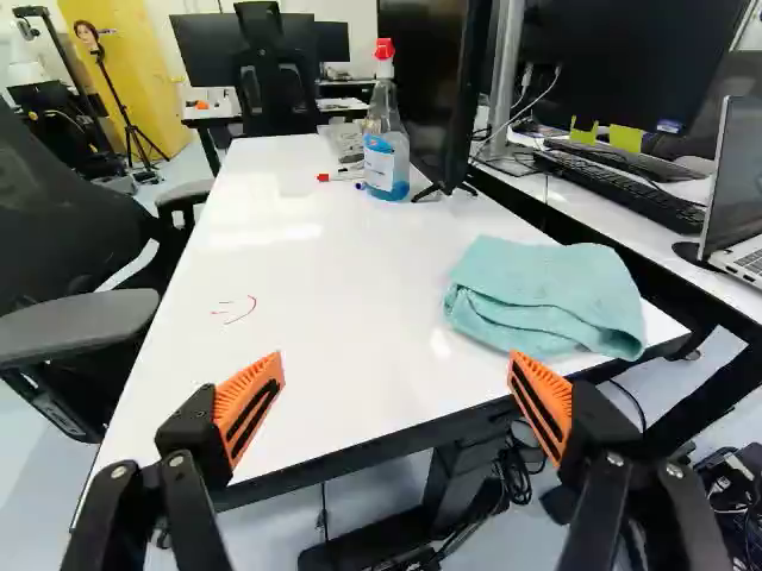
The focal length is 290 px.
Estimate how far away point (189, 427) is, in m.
0.108
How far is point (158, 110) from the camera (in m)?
3.640
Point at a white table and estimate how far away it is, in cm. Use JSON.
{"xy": [347, 339], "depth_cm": 31.0}
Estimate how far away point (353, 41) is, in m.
4.685
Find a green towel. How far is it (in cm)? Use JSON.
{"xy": [548, 292], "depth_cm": 33.0}
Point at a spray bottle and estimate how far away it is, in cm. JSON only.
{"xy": [387, 161], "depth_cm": 56.8}
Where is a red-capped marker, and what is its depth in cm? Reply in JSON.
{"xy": [339, 177], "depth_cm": 72.0}
